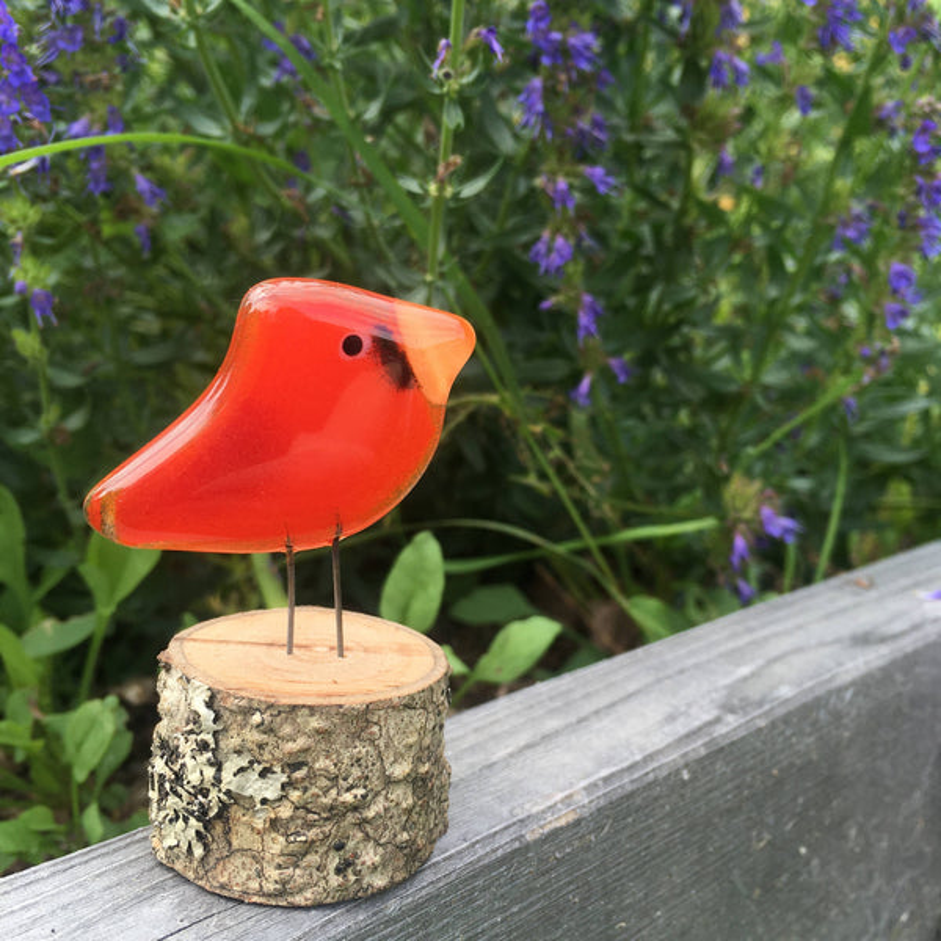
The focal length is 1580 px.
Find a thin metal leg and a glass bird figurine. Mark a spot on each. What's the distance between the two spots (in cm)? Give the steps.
Thin metal leg: at (337, 592), depth ≈ 31.1 cm
Glass bird figurine: at (295, 428), depth ≈ 29.9 cm
Offset across the image ≈ 3.3 cm
Depth offset = 31.1 − 29.9 = 1.2 cm
Straight-line distance = √(offset across the image² + depth offset²) = √(3.3² + 1.2²) = 3.5 cm
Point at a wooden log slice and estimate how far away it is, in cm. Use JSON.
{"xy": [300, 758], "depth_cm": 29.5}
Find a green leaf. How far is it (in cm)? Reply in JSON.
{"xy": [414, 585], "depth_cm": 40.2}
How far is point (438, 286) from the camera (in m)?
0.407
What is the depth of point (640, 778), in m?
0.351
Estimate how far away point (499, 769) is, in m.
0.351
